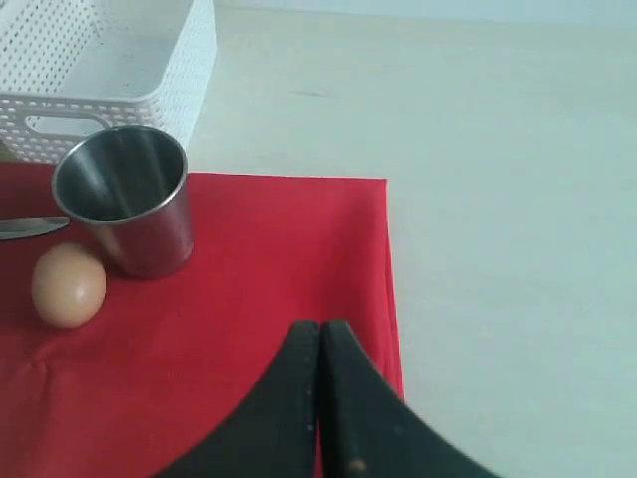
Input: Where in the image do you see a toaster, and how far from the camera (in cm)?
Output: No toaster in view, so I can't say.
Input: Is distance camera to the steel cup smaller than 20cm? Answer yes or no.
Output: no
